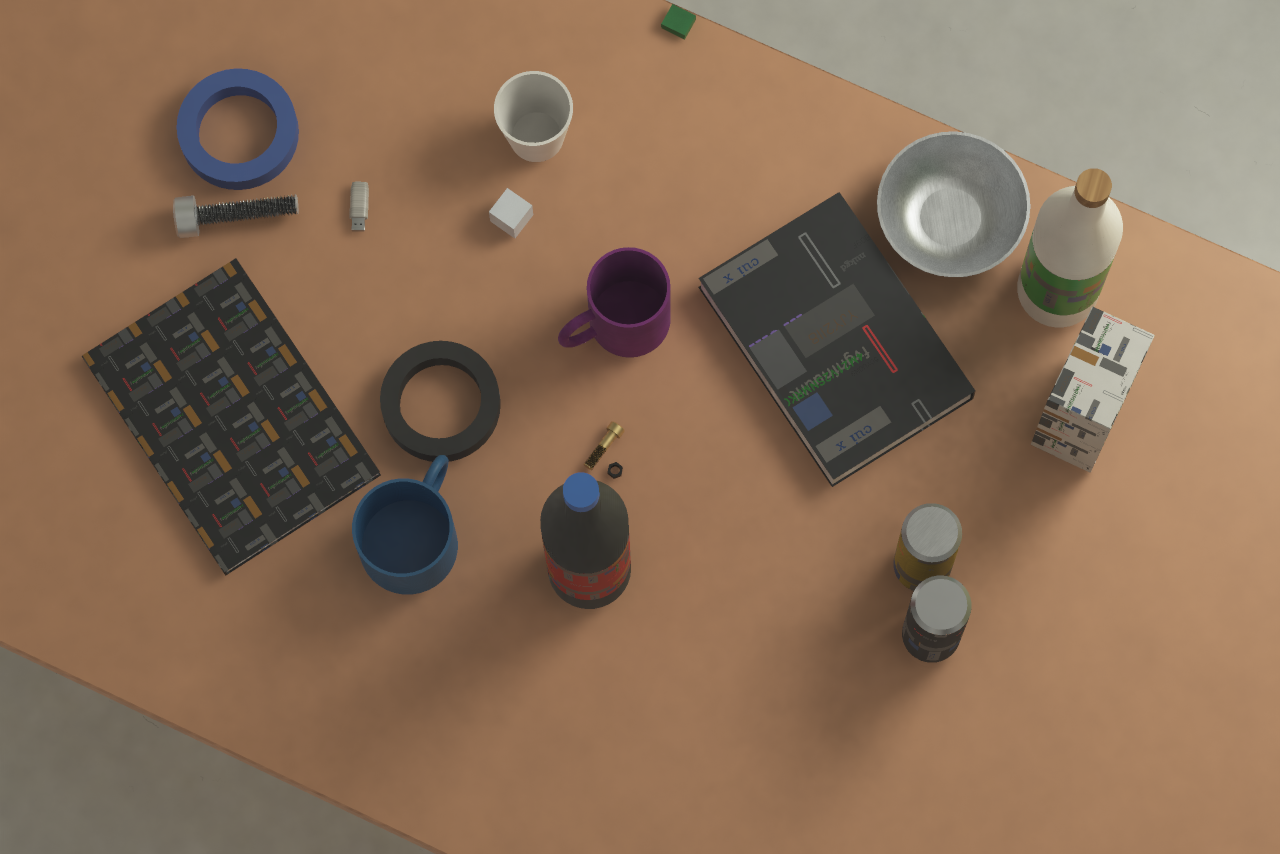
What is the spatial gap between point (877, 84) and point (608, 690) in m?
1.225

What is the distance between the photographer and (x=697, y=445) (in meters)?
3.329

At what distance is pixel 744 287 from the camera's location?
10.947ft

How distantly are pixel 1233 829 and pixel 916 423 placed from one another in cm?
46.1

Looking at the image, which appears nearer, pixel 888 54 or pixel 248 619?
pixel 248 619

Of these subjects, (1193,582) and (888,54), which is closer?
(1193,582)

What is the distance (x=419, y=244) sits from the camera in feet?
11.093

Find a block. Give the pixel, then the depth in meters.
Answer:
(678,21), 3.422 meters

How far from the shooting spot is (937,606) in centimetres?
315.2

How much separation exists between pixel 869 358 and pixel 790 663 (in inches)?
11.37

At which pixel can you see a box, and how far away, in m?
[1091,389], 3.175 m

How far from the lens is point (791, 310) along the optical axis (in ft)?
10.928

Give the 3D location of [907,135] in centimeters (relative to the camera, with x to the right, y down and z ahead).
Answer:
(25.1, -27.3, 340.3)

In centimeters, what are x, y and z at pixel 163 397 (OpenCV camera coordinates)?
(-43.7, -2.7, 333.2)

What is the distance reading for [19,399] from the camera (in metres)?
3.347

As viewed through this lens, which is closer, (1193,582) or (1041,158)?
(1193,582)

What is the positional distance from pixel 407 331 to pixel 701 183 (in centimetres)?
30.8

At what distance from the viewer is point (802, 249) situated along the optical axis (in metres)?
3.345

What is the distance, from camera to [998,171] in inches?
132.62
